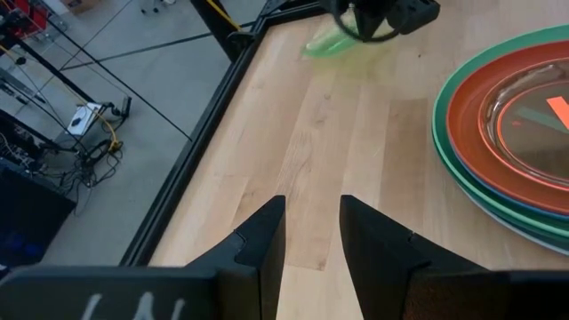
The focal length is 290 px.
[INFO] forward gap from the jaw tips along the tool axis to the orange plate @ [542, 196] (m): 0.099
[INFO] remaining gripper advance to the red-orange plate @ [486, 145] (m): 0.158
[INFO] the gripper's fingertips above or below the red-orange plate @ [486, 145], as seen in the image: below
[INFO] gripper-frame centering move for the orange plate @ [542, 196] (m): right 0.184 / down 0.042
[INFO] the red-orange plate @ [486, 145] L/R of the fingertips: right
